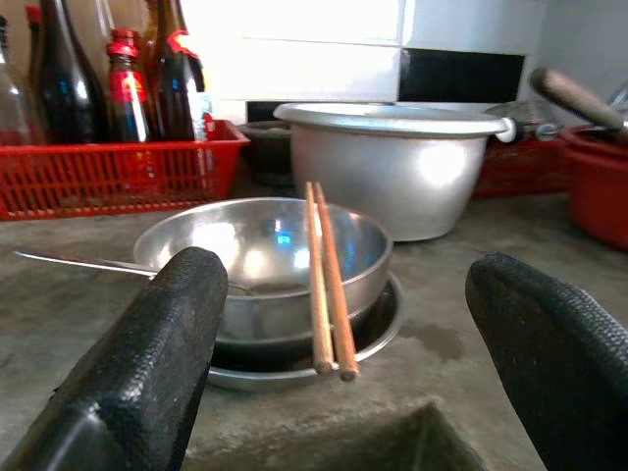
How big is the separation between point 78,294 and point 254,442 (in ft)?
0.635

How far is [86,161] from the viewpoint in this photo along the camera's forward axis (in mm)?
425

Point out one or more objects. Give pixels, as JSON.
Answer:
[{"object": "spoon", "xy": [74, 261]}]

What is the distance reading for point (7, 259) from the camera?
1.154 feet

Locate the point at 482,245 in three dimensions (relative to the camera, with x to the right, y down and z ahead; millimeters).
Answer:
(172, 14, 410)

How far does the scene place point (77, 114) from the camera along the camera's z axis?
45.1 centimetres

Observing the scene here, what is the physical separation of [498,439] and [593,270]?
25.1 centimetres

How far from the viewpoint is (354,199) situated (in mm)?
385

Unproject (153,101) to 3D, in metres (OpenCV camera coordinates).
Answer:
(-0.189, -0.153, 0.465)

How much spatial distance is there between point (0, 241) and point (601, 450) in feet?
1.571

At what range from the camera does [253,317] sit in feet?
0.600

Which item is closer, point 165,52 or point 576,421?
point 576,421

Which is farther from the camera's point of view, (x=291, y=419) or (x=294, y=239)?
(x=294, y=239)

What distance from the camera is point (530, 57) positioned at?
2.607 ft

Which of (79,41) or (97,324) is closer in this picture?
(97,324)

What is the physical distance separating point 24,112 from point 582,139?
0.594m

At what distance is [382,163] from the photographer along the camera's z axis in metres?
0.356

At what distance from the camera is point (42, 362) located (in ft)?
0.752
